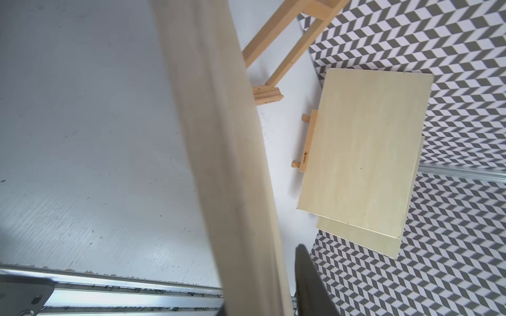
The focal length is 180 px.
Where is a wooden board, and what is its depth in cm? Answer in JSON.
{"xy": [357, 184], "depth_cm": 53.2}
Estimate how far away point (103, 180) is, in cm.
27.6
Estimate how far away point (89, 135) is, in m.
0.26
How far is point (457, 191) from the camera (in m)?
0.74
